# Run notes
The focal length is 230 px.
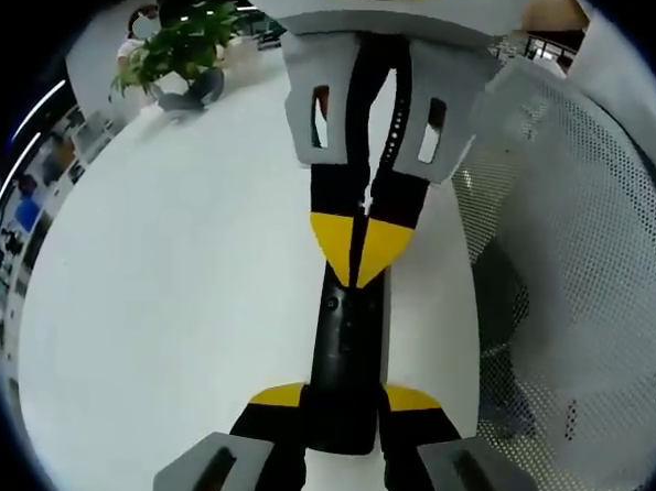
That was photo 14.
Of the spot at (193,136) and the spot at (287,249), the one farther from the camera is the spot at (193,136).
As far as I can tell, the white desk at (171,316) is 6.1 in from the camera.
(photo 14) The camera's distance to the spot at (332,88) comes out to 3.2 in.
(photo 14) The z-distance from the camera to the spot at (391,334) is 5.4 in.
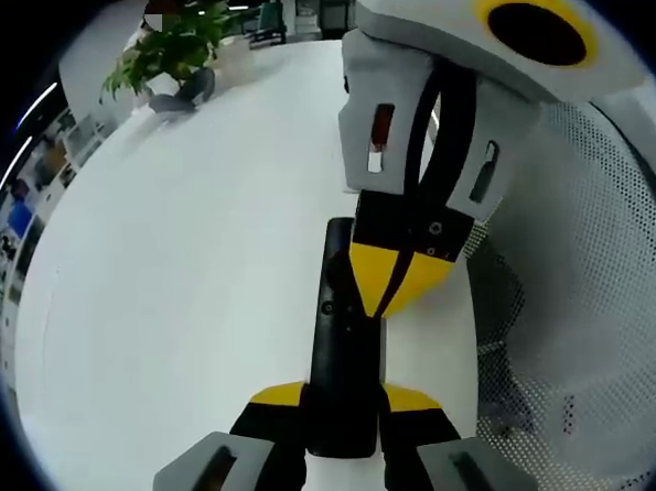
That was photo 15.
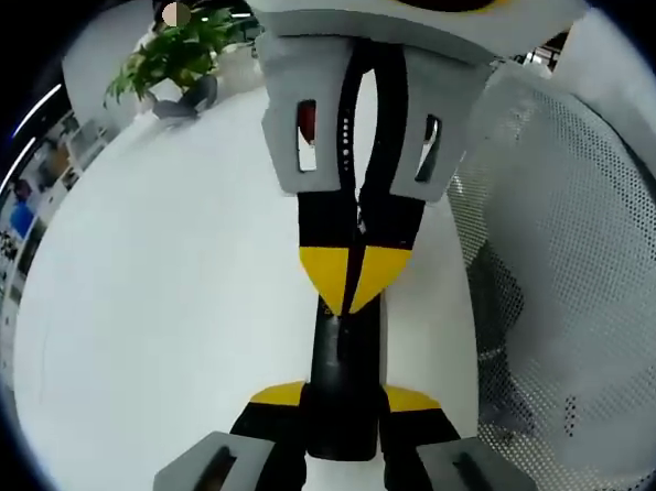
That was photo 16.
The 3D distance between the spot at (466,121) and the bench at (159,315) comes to 9.4 in.
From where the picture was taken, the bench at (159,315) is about 6.1 in away.
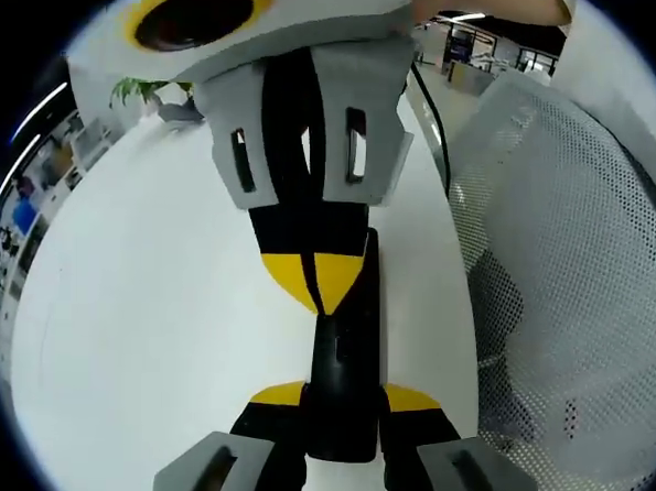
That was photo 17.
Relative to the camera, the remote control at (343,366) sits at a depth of 4.5 in.
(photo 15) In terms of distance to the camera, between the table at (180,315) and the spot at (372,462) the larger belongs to the table at (180,315).
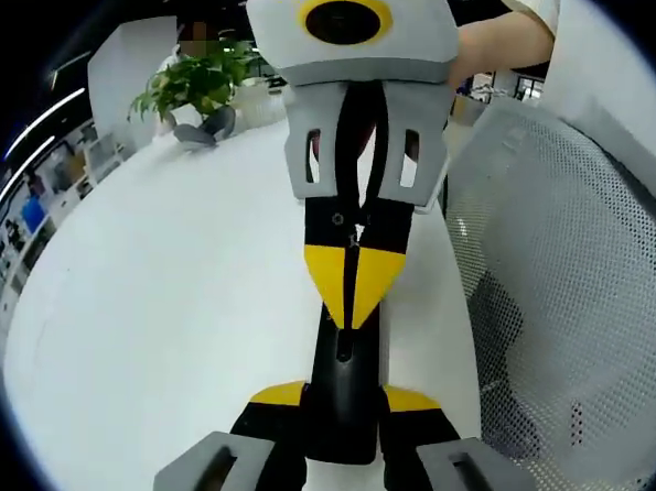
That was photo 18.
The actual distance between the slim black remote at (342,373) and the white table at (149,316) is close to 7.1 in.
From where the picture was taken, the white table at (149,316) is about 6.3 in away.
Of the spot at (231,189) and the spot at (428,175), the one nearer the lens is the spot at (428,175).
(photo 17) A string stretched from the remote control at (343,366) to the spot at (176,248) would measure 7.5 in.
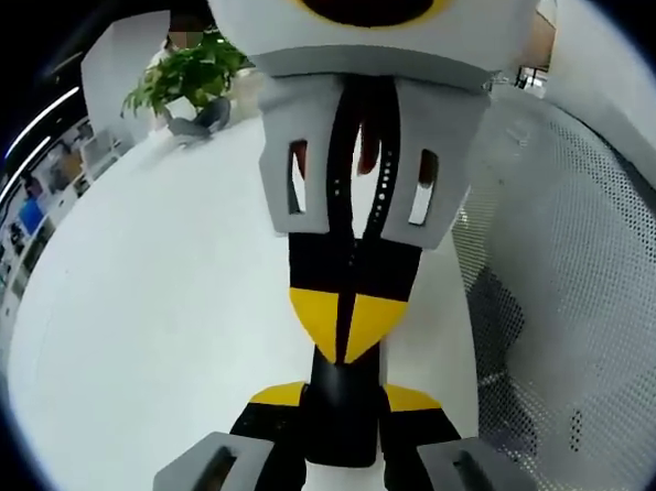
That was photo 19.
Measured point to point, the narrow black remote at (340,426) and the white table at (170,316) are 6.4 in apart.
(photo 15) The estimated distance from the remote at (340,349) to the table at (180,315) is 5.1 in.
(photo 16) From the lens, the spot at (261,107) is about 14.8 in away.
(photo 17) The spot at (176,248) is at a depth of 7.8 in.
